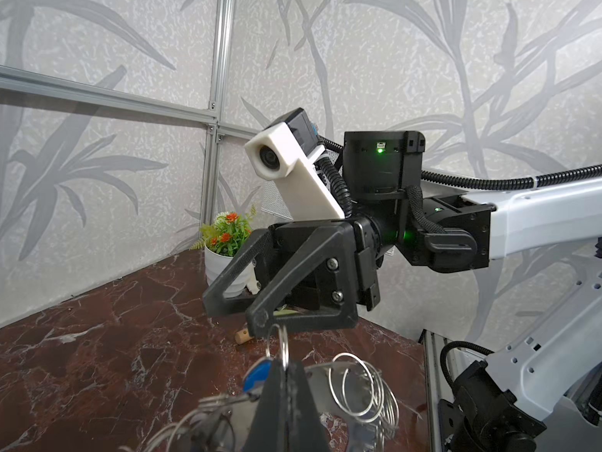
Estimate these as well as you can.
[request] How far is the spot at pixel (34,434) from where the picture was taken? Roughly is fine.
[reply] 309 mm
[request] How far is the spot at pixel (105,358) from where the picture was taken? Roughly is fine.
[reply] 419 mm
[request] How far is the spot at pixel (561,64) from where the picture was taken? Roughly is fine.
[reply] 511 mm
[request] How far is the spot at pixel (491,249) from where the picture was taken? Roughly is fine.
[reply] 255 mm
